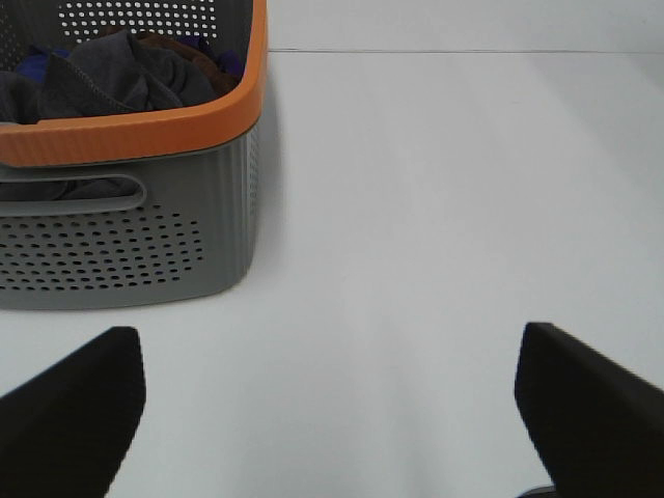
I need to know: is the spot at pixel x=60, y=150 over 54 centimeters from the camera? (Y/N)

N

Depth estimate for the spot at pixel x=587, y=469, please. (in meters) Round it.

0.09 meters

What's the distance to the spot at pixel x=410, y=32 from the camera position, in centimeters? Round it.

77 centimeters

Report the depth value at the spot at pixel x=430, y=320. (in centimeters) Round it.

43 centimeters

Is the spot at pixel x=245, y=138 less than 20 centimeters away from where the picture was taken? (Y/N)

N

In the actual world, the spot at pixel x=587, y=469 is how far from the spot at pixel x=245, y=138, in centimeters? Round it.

28 centimeters

